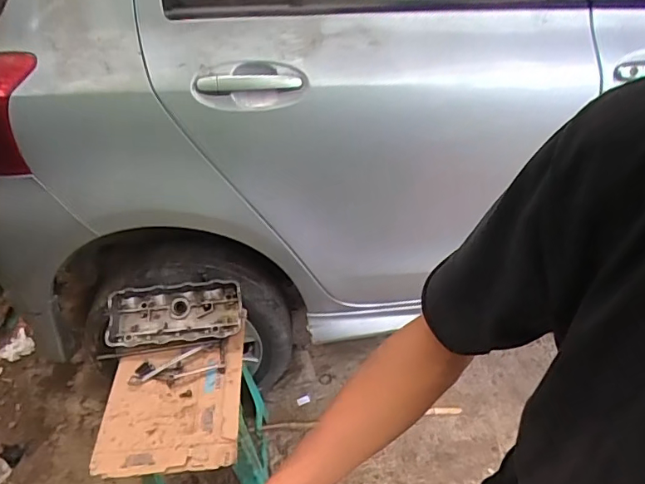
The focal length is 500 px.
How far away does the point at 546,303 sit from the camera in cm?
33.6

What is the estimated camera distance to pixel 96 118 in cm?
95.7

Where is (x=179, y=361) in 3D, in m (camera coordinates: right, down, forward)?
(-0.328, 0.275, 1.141)

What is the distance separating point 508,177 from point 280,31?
752mm

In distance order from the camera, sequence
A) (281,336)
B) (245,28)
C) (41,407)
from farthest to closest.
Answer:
(41,407)
(281,336)
(245,28)

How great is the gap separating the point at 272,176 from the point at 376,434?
765mm

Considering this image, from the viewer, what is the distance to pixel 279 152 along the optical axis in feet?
3.56

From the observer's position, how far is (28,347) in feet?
5.45

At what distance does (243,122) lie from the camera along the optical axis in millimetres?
1028

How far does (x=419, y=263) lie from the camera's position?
1.41m

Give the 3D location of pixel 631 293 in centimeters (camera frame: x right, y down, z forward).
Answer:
(16.1, 2.7, 25.8)

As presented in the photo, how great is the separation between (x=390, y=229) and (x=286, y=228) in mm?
301

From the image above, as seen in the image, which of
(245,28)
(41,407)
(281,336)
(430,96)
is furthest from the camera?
(41,407)

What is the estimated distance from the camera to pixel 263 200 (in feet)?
3.71

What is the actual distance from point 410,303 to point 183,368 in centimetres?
61.1

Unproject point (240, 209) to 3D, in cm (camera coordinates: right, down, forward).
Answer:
(-18.6, -7.5, 112.7)

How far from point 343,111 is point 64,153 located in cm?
57.7

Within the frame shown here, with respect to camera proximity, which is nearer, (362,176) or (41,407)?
(362,176)

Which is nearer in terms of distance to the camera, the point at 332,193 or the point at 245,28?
the point at 245,28

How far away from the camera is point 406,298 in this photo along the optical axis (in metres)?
1.34

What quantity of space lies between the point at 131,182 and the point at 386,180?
0.59m

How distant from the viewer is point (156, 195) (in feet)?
3.54
